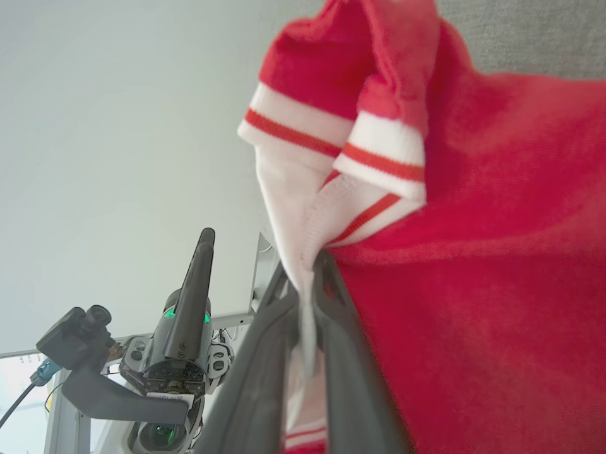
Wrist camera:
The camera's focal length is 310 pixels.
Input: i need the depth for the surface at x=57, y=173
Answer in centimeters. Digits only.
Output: 58.3
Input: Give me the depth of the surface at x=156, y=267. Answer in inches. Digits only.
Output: 27.8
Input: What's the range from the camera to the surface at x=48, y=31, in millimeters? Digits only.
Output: 496
